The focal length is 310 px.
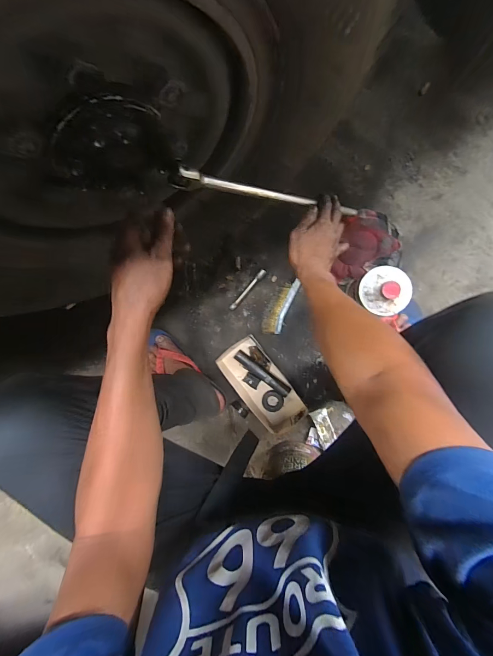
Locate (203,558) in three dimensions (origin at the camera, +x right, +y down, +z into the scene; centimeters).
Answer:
(-4.3, 23.3, 31.7)

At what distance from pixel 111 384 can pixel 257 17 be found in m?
0.37

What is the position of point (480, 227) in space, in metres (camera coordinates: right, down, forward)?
(0.506, -0.218, 0.676)

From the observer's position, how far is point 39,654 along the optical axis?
0.726 ft

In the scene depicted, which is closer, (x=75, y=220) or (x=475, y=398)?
(x=475, y=398)

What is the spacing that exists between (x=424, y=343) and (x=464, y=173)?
570mm

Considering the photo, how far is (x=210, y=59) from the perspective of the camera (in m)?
0.33

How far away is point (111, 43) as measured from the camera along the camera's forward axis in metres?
0.28

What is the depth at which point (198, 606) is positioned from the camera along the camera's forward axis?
10.15 inches

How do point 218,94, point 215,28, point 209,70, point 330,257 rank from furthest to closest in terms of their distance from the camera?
point 330,257 → point 218,94 → point 209,70 → point 215,28

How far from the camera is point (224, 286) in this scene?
0.77 meters

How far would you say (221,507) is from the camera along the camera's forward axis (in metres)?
0.43

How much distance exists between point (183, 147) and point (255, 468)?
2.302 feet

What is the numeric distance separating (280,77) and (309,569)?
0.48 m

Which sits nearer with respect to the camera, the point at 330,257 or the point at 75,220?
the point at 75,220

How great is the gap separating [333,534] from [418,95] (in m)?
0.84

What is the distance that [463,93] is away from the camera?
0.67 meters

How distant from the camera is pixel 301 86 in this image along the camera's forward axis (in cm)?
37.3

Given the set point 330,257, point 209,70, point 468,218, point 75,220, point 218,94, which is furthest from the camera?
point 468,218

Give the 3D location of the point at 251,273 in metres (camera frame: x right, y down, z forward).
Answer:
(0.011, -0.131, 0.753)

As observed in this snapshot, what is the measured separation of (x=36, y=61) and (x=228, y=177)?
0.945 ft

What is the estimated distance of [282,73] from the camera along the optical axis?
35.2cm
